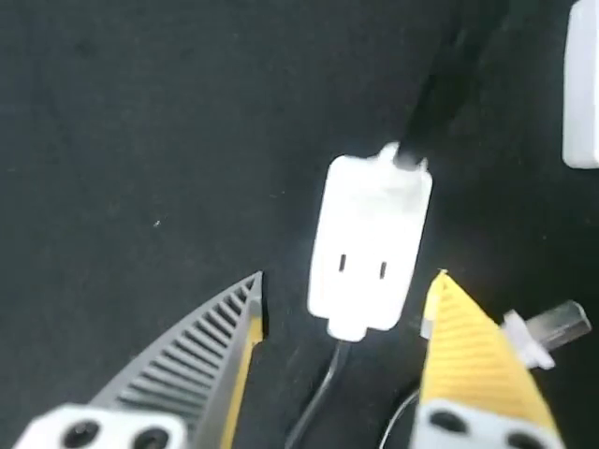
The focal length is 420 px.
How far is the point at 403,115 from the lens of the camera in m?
0.12

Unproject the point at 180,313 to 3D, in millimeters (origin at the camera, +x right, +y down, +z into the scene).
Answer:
(-37, 32, 143)

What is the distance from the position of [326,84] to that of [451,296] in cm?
7.0

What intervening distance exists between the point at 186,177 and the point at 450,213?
0.269ft

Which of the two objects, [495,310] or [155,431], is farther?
[495,310]

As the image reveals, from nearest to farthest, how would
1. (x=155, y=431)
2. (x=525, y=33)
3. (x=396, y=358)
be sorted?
(x=155, y=431) < (x=525, y=33) < (x=396, y=358)

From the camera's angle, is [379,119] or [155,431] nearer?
[155,431]

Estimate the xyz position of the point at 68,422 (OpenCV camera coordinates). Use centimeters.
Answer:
(-3.7, 3.4, 7.1)

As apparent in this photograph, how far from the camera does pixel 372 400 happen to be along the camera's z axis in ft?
0.48

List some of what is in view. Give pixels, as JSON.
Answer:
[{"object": "white outlet socket", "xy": [371, 249]}]

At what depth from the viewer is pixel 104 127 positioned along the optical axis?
132mm

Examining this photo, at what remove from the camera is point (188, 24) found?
123 mm

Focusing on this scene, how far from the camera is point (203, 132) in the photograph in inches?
5.10

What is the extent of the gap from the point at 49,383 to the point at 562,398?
6.95 inches

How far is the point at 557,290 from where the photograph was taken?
0.13 m

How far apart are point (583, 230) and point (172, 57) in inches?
5.21

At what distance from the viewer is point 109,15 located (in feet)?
0.41

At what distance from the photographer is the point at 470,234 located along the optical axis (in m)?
0.13
